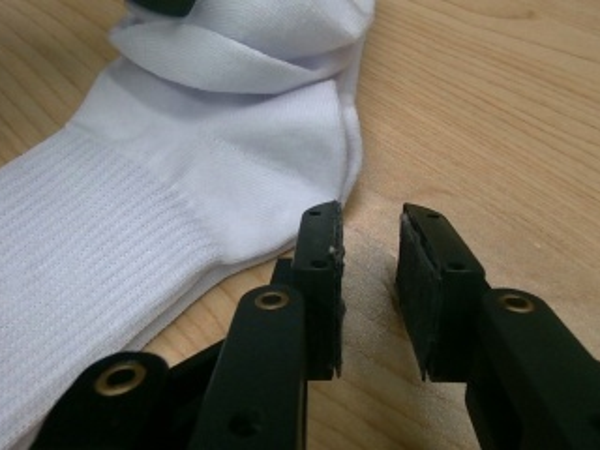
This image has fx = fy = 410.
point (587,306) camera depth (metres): 0.099
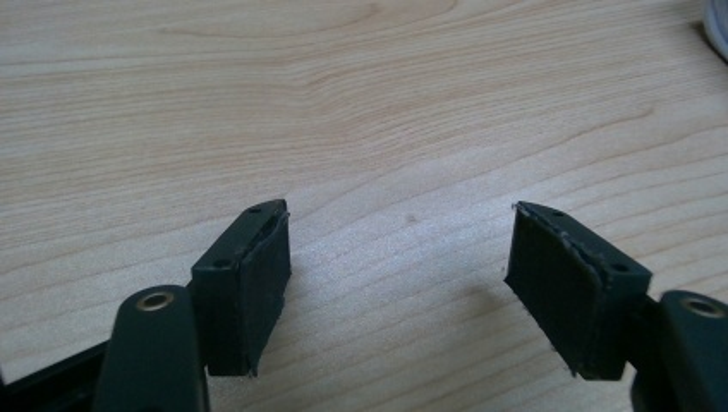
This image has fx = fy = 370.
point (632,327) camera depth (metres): 0.064
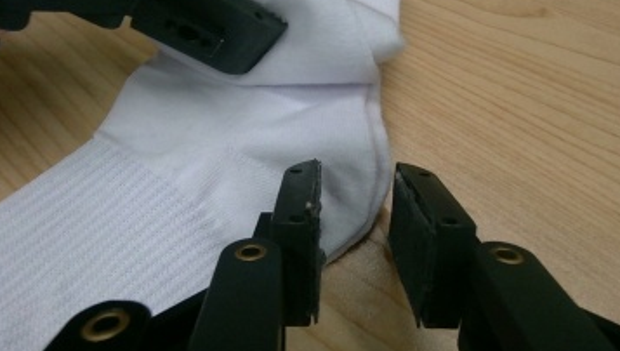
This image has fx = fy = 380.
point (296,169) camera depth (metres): 0.088
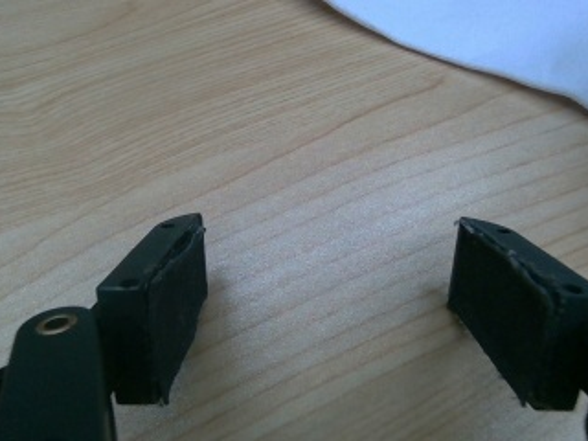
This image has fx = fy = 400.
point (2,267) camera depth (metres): 0.109
